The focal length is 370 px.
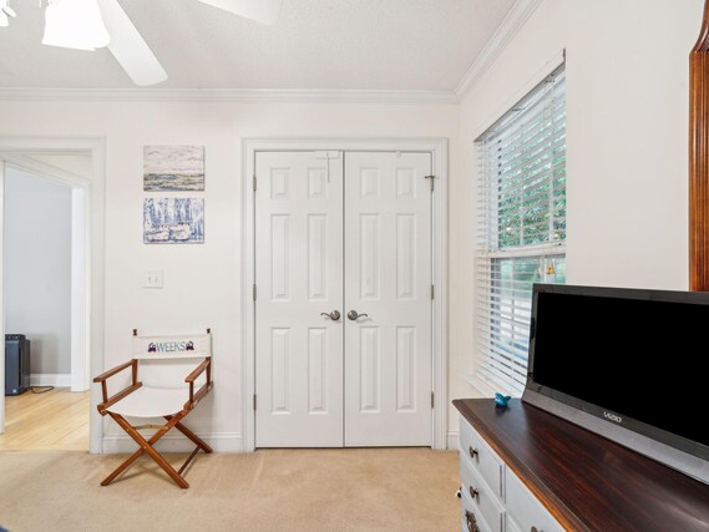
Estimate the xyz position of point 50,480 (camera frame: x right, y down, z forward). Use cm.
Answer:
(-182, 128, 221)

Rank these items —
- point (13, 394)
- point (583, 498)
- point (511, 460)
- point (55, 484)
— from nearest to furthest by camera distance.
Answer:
point (583, 498)
point (511, 460)
point (55, 484)
point (13, 394)

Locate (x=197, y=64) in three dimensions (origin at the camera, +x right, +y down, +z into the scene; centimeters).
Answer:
(-95, -122, 225)

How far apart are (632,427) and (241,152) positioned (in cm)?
252

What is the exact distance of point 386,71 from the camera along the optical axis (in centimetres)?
235

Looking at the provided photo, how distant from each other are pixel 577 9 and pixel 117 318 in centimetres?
303

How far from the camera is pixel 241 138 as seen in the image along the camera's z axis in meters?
2.60

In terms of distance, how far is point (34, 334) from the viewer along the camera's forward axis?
390cm

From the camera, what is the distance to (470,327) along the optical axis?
2519mm

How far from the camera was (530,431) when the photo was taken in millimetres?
1143

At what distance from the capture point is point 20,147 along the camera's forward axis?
2.55 m

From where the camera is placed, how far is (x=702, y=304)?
857mm

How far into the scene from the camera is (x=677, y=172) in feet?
3.42

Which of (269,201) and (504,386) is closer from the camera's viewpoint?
(504,386)

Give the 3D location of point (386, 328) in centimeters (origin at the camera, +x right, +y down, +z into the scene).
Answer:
(23, 44, 266)

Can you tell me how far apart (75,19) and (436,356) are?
2.53 m

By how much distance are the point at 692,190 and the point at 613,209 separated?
306 millimetres

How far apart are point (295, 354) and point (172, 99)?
6.46 ft

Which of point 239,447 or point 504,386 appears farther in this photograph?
point 239,447

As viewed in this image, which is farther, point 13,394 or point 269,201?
point 13,394

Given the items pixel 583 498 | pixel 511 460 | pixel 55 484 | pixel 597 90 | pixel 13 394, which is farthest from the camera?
pixel 13 394

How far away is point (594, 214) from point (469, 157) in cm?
128

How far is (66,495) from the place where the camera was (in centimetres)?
207
